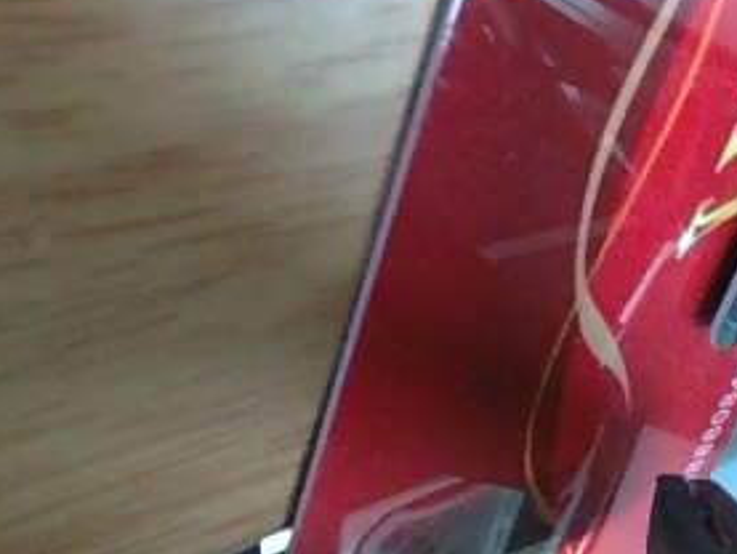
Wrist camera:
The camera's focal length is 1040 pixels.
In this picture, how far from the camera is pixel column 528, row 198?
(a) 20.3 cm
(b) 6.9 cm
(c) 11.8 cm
b
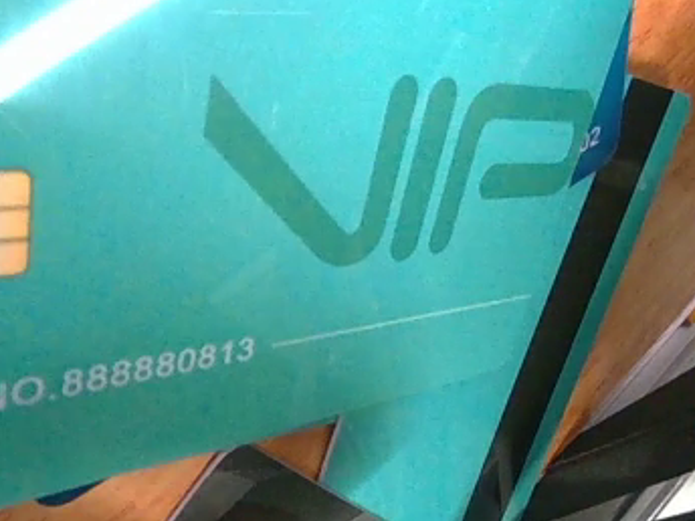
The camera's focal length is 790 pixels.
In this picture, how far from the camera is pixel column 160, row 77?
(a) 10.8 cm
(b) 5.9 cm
b
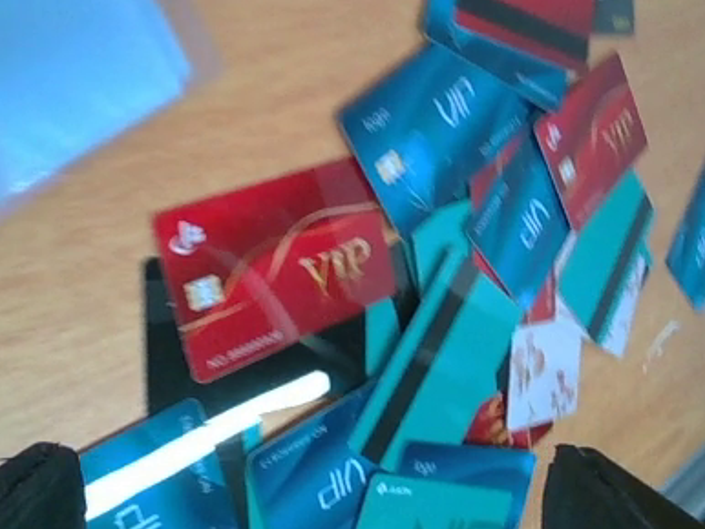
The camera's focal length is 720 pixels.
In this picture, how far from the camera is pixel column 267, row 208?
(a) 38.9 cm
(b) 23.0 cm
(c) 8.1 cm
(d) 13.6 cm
b
